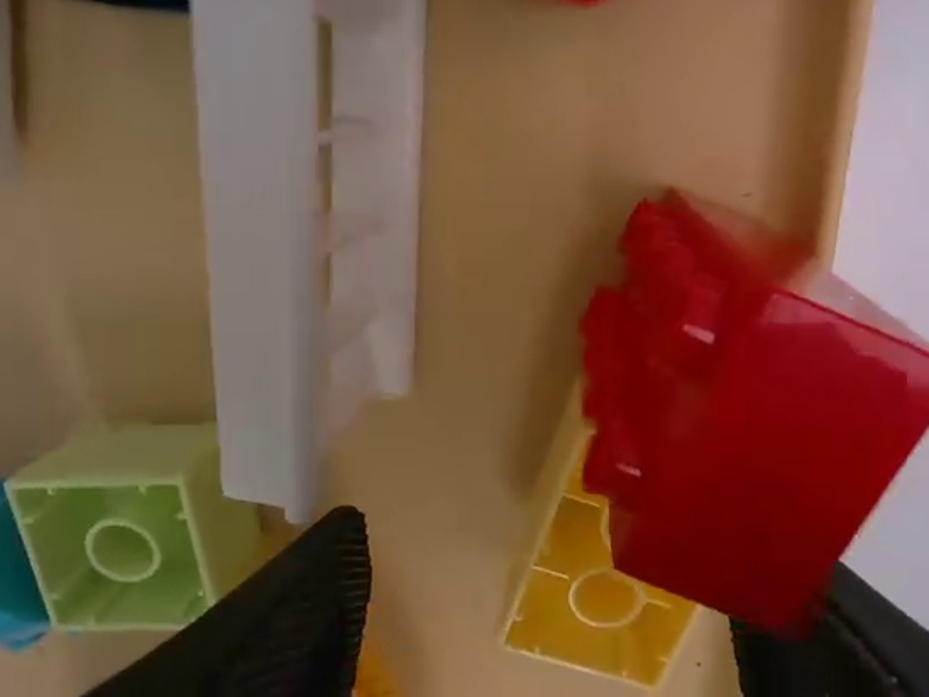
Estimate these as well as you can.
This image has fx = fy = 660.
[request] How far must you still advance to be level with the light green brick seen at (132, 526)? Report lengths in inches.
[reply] 0.6in.
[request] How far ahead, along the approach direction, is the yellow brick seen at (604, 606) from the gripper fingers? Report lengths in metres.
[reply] 0.012m.
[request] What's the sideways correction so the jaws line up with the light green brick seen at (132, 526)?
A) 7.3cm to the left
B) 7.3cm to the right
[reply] A) 7.3cm to the left
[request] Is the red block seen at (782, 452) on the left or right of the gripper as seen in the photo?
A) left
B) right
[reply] B) right
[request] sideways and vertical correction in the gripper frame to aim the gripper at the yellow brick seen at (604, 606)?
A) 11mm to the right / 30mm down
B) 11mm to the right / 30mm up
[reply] A) 11mm to the right / 30mm down
